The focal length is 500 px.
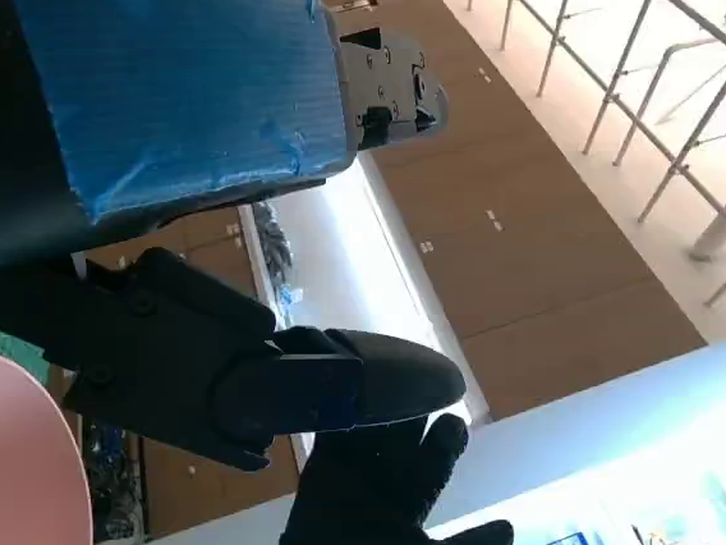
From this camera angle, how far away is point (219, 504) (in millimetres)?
1601

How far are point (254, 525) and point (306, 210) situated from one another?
1495 mm

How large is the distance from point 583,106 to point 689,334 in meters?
1.410

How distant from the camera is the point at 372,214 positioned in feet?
7.135

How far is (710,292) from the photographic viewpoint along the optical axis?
6.803 ft

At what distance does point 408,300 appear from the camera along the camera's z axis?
1972mm

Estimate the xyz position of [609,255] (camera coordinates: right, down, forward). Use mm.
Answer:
(937, -65, 1907)

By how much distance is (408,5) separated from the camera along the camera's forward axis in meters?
2.933

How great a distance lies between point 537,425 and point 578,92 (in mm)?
2244

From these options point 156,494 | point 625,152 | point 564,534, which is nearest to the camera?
point 564,534

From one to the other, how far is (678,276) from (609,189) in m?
0.509

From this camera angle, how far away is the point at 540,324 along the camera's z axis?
1803mm

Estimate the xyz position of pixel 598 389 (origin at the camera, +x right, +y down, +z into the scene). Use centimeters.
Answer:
(48.8, 24.2, 103.3)

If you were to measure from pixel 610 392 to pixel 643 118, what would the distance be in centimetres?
189.8

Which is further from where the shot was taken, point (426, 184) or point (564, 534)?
point (426, 184)

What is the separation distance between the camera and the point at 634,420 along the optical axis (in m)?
0.982

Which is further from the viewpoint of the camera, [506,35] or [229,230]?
[506,35]

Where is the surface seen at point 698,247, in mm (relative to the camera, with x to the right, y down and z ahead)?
(1446, -107, 2151)

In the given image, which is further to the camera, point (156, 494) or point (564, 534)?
point (156, 494)

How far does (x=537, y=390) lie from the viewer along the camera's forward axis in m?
1.686

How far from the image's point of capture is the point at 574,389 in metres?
1.671

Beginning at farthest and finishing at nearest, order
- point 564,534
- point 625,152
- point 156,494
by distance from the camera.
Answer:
point 625,152
point 156,494
point 564,534

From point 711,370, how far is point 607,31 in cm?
219.1
